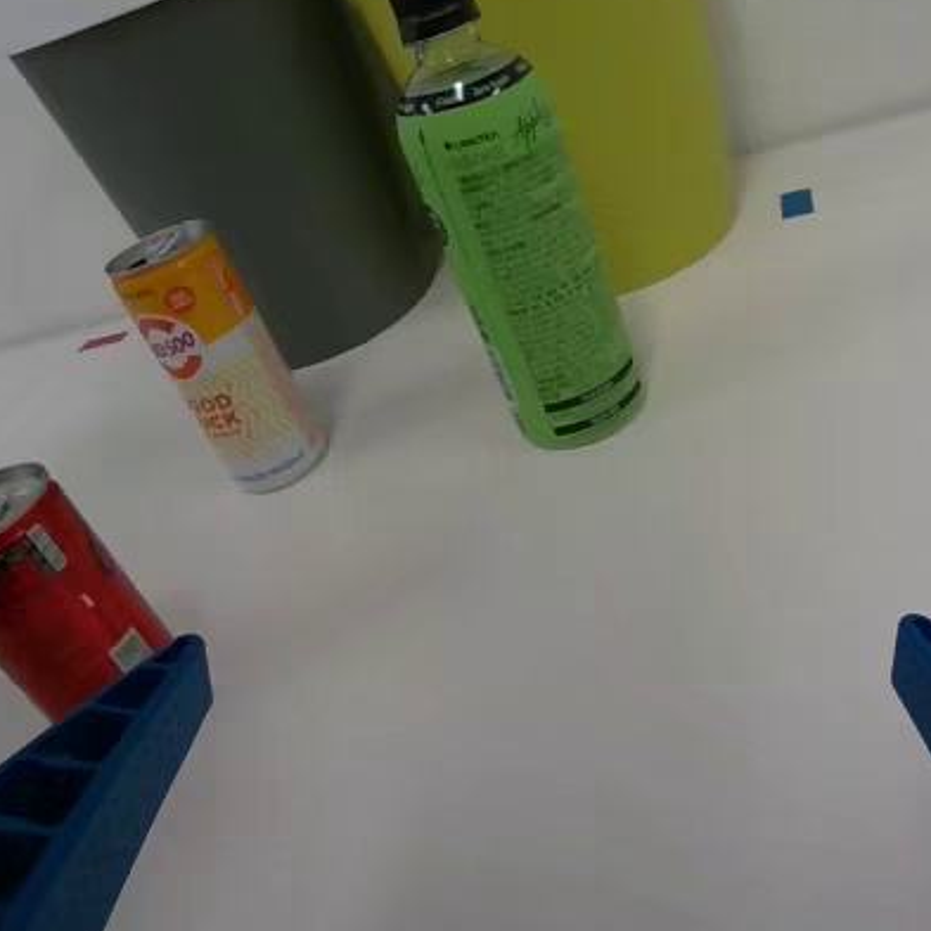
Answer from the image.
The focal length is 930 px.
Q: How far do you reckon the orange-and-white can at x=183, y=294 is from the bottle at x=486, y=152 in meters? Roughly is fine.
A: 0.17 m
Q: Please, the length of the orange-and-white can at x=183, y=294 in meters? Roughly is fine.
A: 0.14 m
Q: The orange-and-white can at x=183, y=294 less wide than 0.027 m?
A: Nope
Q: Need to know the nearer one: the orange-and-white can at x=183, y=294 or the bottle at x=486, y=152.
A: The bottle
